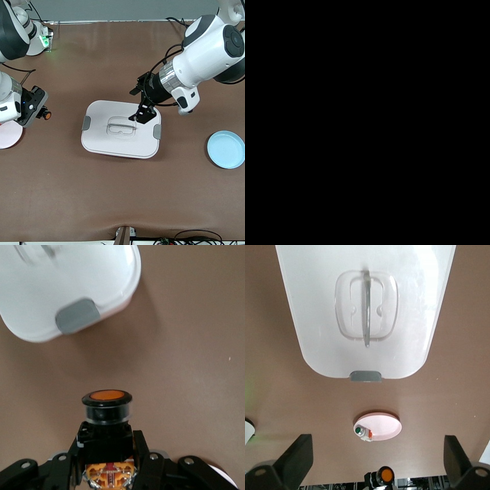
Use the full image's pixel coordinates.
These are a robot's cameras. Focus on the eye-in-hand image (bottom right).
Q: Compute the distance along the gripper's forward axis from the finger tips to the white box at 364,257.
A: Roughly 15.0 centimeters ahead of the tips.
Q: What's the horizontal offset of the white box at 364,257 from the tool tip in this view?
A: It comes to 2.7 centimeters to the left.
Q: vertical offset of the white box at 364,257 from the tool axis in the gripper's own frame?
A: Estimate: 19.1 centimeters up.
